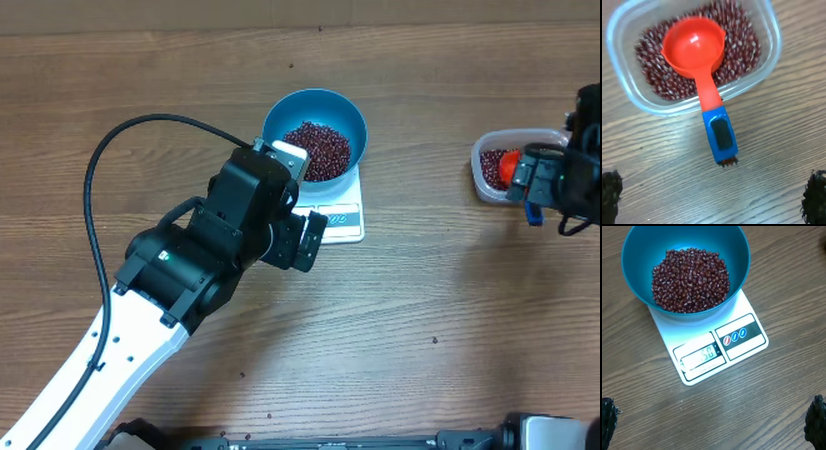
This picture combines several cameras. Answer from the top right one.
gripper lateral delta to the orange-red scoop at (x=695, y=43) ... Left 2.3 cm.
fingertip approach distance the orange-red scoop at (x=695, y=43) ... 16.6 cm.
